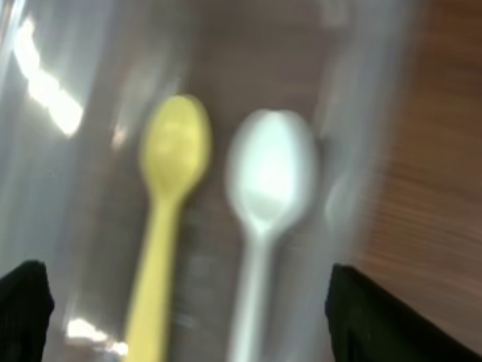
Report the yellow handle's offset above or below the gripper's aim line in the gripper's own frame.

Estimate: 11.1 cm down.

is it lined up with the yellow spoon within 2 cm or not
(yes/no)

no

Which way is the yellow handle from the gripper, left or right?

Confirmed: left.

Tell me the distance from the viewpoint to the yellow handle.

Somewhere near 23.6 cm.

